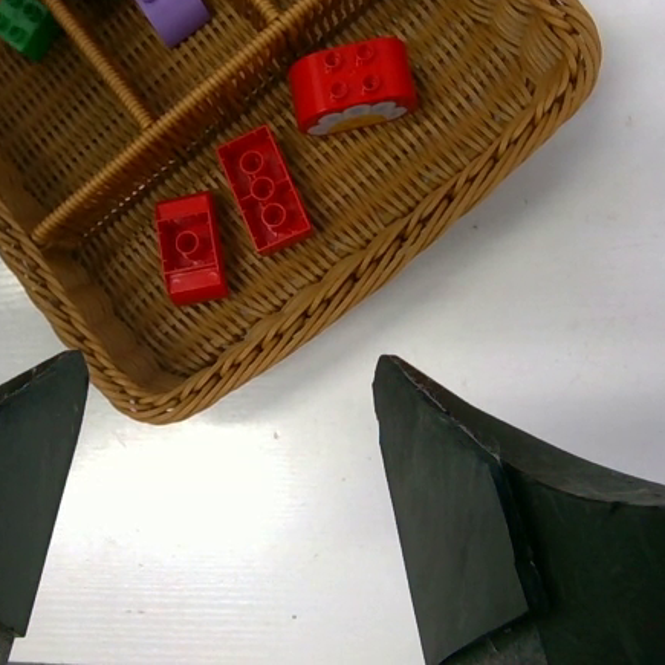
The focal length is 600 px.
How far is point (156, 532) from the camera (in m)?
0.362
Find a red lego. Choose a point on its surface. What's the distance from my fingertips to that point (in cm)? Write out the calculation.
Where the fingertips would meet: at (227, 369), depth ≈ 14.9 cm
Red lego: at (356, 84), depth ≈ 30.1 cm
Ahead = object depth − fingertip depth = 30.1 − 14.9 = 15.2 cm
Right of the fingertips ≈ 5.9 cm
Down from the fingertips ≈ -12.4 cm
Total distance = √(ahead² + right² + down²) = √(15.2² + 5.9² + (-12.4)²) = 20.5 cm
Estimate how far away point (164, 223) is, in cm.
33.4
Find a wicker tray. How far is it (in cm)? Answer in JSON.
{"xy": [61, 149], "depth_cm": 37.2}
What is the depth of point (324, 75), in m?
0.306
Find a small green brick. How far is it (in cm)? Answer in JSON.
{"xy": [20, 19], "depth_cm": 35.7}
